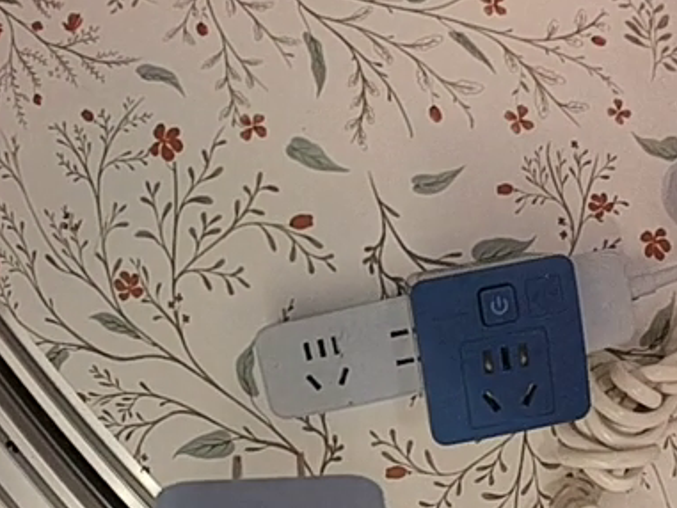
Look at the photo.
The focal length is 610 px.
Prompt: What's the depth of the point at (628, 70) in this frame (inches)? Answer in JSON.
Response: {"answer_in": 11.2}

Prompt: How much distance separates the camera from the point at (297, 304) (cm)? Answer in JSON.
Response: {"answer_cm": 29.5}

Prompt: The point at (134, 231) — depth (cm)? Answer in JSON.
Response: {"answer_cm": 30.2}

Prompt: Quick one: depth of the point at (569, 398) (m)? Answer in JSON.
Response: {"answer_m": 0.199}

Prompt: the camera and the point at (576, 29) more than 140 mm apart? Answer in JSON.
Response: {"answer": true}

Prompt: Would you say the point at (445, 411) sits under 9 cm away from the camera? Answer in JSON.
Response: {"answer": false}

